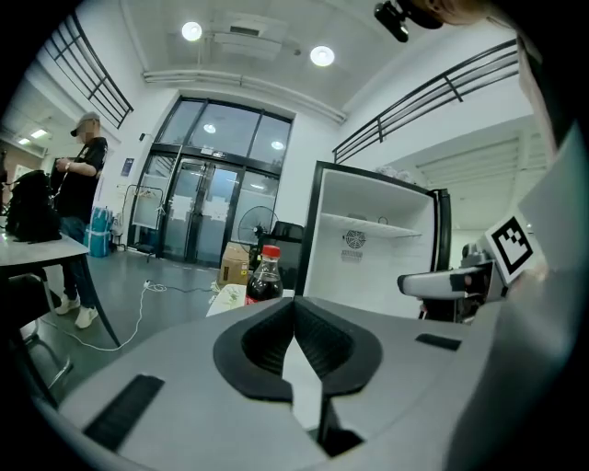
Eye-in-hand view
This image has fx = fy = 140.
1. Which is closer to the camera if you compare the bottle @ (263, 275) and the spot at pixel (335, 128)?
bottle @ (263, 275)
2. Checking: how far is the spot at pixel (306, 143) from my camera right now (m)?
3.310
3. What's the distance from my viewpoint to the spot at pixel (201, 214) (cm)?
276.4
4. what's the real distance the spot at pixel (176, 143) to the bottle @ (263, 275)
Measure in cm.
417.2
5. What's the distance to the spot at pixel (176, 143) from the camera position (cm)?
242.0
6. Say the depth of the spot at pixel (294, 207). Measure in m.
3.176
